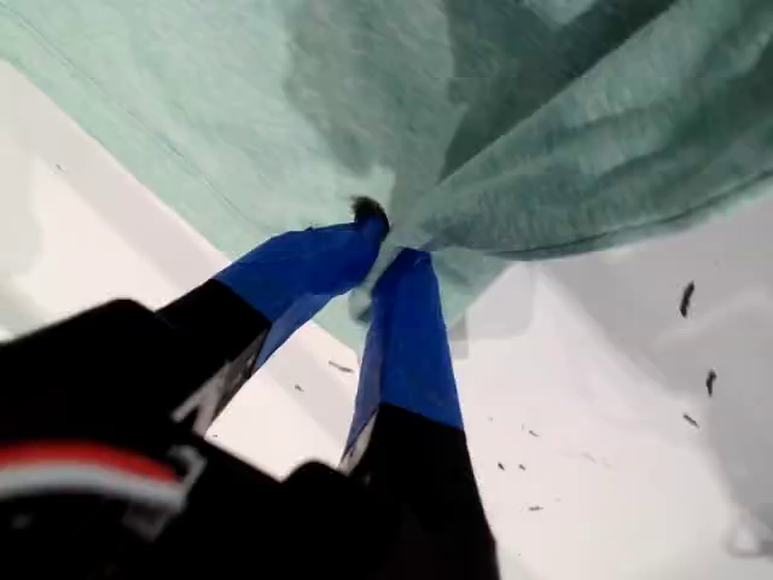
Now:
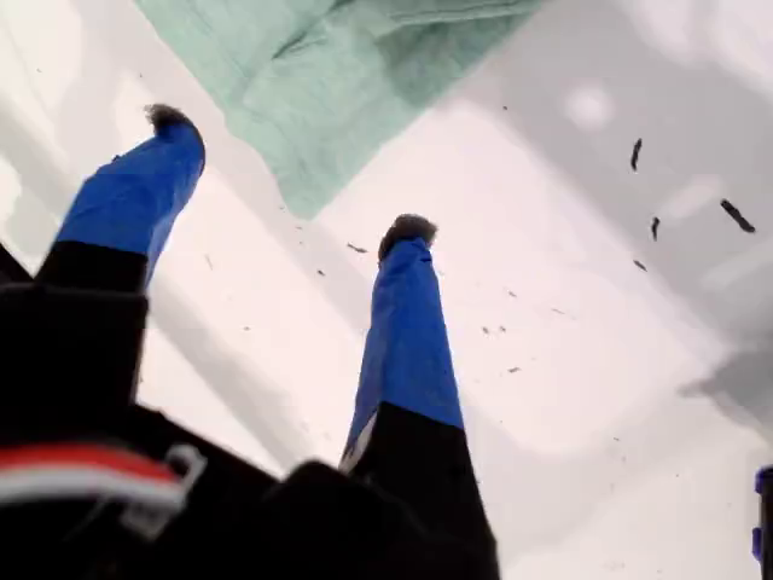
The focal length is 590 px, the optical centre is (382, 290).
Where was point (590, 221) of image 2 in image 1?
[630, 376]
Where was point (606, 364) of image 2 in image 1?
[646, 510]
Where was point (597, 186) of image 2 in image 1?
[640, 343]
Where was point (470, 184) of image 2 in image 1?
[482, 326]
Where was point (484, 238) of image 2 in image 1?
[500, 380]
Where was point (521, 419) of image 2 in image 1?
[543, 551]
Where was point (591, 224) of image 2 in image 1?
[632, 378]
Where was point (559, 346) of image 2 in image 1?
[590, 489]
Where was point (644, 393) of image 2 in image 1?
[689, 540]
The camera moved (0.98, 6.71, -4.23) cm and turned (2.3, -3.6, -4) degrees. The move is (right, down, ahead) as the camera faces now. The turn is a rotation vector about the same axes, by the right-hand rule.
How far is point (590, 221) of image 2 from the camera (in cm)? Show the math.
Match in image 1: (630, 376)
Lens distortion: small
Corrected for the turn = (630, 376) rotated by (-2.3, 3.6, 4) degrees = (669, 422)
Shift in y = 422 - 221 = 201 px
Pixels from centre = 422 - 290 = 132 px
Depth = (focal length * move down - pixels from centre * move ahead) / shift = (590 * 6.71 - 132 * (-4.23)) / 201 = (3958.9 - (-558.36)) / 201 = 4517.26 / 201 = 22.5 cm
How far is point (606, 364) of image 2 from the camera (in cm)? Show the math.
Match in image 1: (646, 510)
Lens distortion: small
Corrected for the turn = (646, 510) rotated by (-2.3, 3.6, 4) degrees = (679, 565)
Shift in y = 565 - 364 = 201 px
Pixels from centre = 565 - 290 = 275 px
Depth = (focal length * move down - pixels from centre * move ahead) / shift = (590 * 6.71 - 275 * (-4.23)) / 201 = (3958.9 - (-1163.25)) / 201 = 5122.15 / 201 = 25.5 cm
